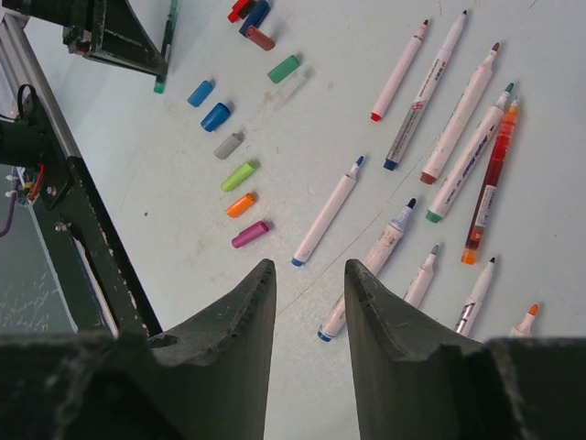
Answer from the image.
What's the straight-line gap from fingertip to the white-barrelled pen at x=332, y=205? ~19.3 centimetres
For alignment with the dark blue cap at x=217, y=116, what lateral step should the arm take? left 9.7 centimetres
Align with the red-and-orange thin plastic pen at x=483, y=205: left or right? right
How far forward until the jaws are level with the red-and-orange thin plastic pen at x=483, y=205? ~10.4 centimetres
